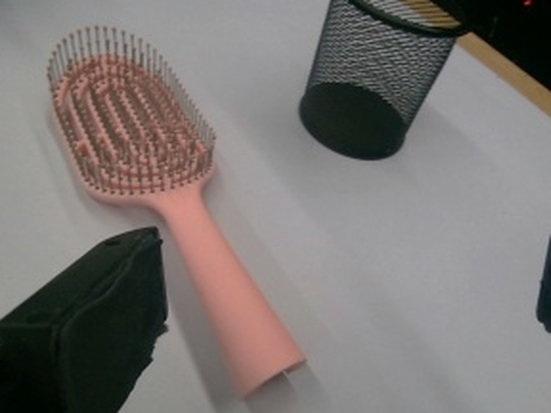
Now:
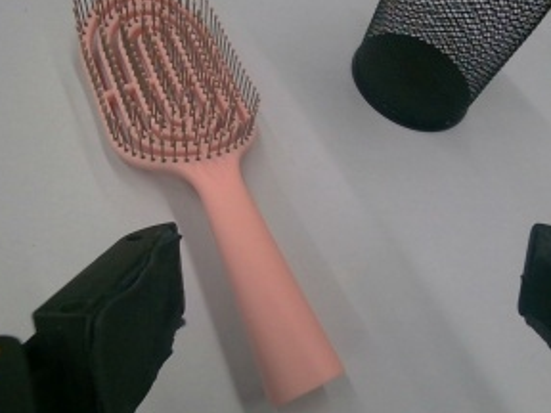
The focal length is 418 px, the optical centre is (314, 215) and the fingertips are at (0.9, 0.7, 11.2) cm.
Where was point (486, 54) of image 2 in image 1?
[410, 89]
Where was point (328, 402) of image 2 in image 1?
[296, 398]
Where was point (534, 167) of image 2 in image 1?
[469, 184]
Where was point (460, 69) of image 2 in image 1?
[391, 104]
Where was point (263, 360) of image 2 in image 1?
[229, 356]
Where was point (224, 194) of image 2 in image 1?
[189, 219]
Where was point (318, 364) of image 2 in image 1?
[278, 350]
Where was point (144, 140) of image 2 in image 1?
[113, 178]
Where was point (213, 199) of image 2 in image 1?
[178, 224]
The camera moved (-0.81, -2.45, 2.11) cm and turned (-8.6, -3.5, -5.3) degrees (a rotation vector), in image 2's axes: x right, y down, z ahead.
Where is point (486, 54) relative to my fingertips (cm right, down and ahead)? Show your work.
Same point in image 1: (410, 89)
Lens distortion: small
Corrected for the turn = (410, 89) rotated by (8.6, 3.5, 5.3) degrees = (459, 26)
Parallax in y = 26 - 54 = -28 px
Pixels from centre = 26 - 215 = -189 px
Depth = (focal length · move down - pixels from centre · move ahead) / parallax = (418 · (-2.45) - (-189) · 2.11) / (-28) = (-1024.1 - (-398.79)) / (-28) = -625.31 / (-28) = 22.3 cm
Right of the camera ≈ 9.2 cm
Down from the camera ≈ -8.7 cm
From the fingertips = (right, down, depth) - fingertips = (9.2, -8.7, 22.3) - (0.9, 0.7, 11.2) = (8.3, -9.4, 11.1) cm
Between the fingers? no
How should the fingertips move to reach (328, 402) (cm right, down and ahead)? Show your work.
Same point in image 1: (296, 398)
Lens distortion: small
Corrected for the turn = (296, 398) rotated by (8.6, 3.5, 5.3) degrees = (309, 326)
Parallax in y = 326 - 402 = -76 px
Pixels from centre = 326 - 215 = 111 px
Depth = (focal length · move down - pixels from centre · move ahead) / parallax = (418 · (-2.45) - 111 · 2.11) / (-76) = (-1024.1 - 234.21) / (-76) = -1258.31 / (-76) = 16.6 cm
Right of the camera = (x - centre x) · depth / focal length = (328 - 314) · 16.6 / 418 = 0.6 cm
Down from the camera = (y - centre y) · depth / focal length = (402 - 215) · 16.6 / 418 = 7.4 cm
From the fingertips = (right, down, depth) - fingertips = (0.6, 7.4, 16.6) - (0.9, 0.7, 11.2) = (-0.3, 6.7, 5.4) cm
Between the fingers? no
